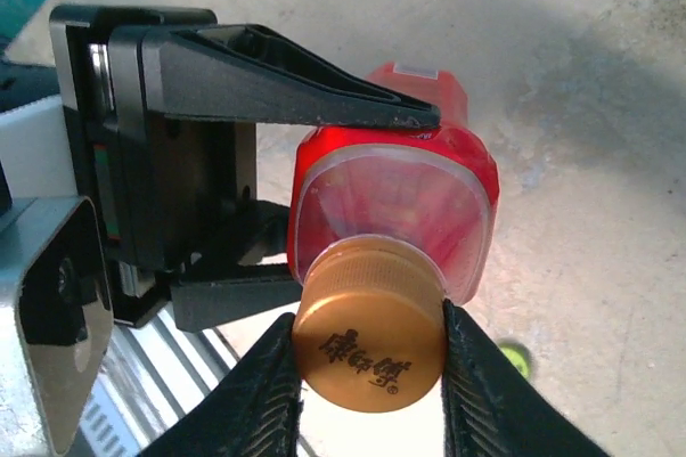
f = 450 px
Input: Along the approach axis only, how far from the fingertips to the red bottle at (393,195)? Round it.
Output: About 3 cm.
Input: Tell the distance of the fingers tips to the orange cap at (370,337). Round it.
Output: About 1 cm.
